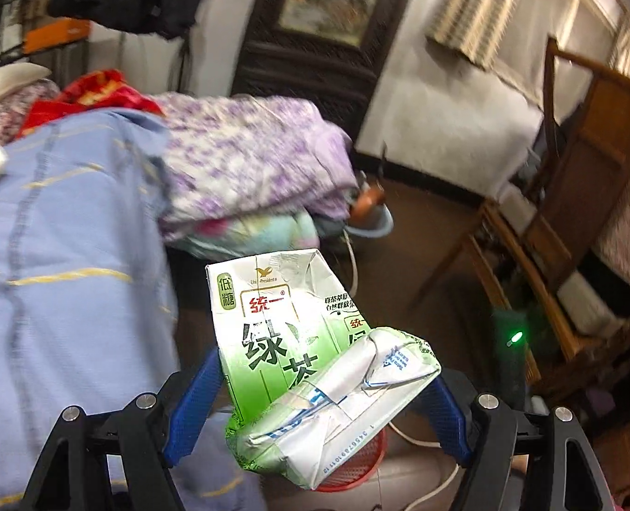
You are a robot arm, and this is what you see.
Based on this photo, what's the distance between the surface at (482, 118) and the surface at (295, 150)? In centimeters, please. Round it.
145
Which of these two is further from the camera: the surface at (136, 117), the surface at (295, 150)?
surface at (295, 150)
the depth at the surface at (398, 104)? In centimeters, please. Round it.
132
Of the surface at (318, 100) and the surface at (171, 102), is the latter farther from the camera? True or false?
false
